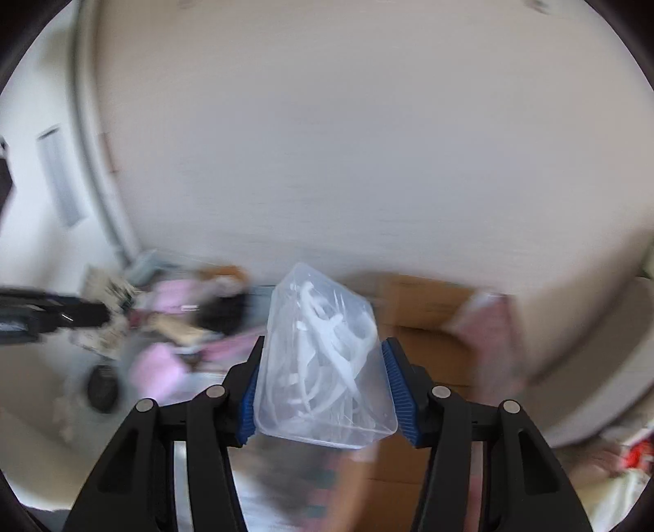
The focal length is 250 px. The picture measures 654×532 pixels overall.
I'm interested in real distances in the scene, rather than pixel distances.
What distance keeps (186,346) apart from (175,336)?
0.023 m

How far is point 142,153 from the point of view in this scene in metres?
0.286

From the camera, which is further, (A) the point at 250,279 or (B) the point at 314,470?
(A) the point at 250,279

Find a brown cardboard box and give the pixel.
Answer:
(425, 311)

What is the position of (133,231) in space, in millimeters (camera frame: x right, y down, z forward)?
(-405, -94, 401)

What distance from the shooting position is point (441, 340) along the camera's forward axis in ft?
1.063

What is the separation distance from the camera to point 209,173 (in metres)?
0.311

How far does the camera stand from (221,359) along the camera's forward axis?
301 mm

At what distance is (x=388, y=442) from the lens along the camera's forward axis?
232 mm

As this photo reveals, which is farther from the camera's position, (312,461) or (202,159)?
(202,159)

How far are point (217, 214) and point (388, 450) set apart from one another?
39.8cm

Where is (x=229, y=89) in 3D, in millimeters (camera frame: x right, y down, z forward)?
(-121, -229, 228)

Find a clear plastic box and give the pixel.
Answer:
(323, 360)

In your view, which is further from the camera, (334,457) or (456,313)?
(456,313)

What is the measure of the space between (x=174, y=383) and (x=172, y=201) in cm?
28.4

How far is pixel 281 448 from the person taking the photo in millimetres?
225

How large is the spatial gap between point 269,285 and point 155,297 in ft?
0.672

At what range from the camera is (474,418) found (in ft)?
0.207

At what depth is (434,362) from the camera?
11.93 inches
